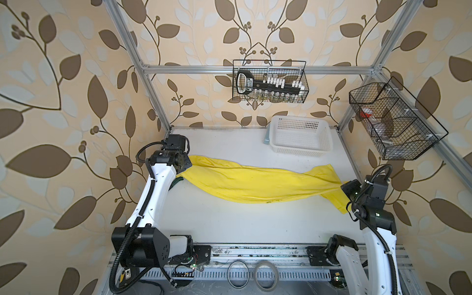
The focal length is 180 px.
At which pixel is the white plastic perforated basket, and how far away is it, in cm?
(308, 137), 118.0 cm
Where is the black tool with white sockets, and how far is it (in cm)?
(246, 84), 87.2 cm
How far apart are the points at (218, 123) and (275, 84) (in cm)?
53.7
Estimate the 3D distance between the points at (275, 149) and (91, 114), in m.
0.84
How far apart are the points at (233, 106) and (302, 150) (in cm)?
49.1
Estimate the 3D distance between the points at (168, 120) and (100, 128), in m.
0.55
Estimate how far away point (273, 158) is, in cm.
108.6
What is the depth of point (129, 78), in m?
0.87
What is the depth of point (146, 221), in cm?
41.2
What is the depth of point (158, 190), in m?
0.47
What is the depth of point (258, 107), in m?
1.14
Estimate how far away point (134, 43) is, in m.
0.85
